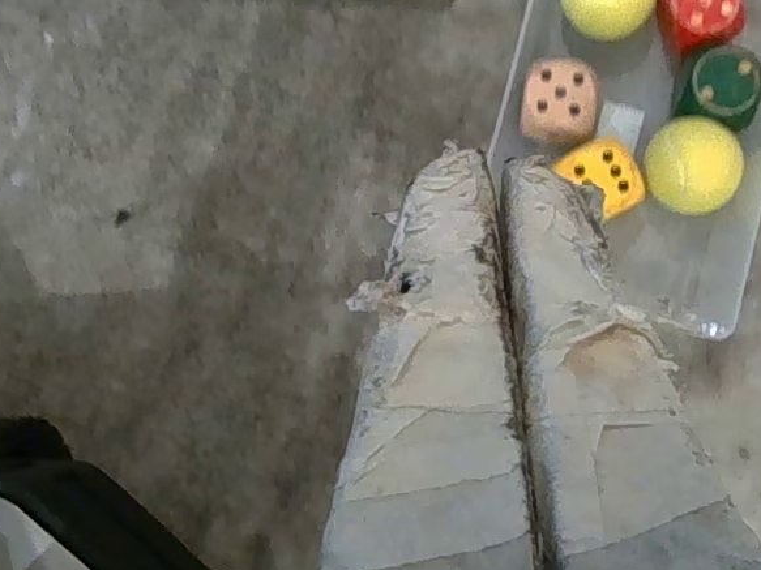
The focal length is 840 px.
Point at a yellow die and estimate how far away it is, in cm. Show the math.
Pixel: (605, 175)
Edges: (578, 147), (637, 204)
Span in the image = sqrt((637 - 578)**2 + (204 - 147)**2) = 82 px
Physical span ~ 5.5 cm
Distance from the camera = focal length * physical span / span in the image = 840 * 5.5 / 82 = 56.3 cm
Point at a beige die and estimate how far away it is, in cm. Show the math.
Pixel: (559, 99)
Edges: (556, 146), (565, 58)
Span in the image = sqrt((565 - 556)**2 + (146 - 58)**2) = 88 px
Physical span ~ 6.1 cm
Distance from the camera = focal length * physical span / span in the image = 840 * 6.1 / 88 = 58.2 cm
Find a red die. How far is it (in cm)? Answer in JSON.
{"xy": [700, 3], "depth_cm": 56.8}
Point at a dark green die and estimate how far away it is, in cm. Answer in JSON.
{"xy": [719, 88], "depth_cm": 56.0}
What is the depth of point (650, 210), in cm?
61.3
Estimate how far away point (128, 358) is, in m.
0.639
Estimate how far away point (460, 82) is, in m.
0.634
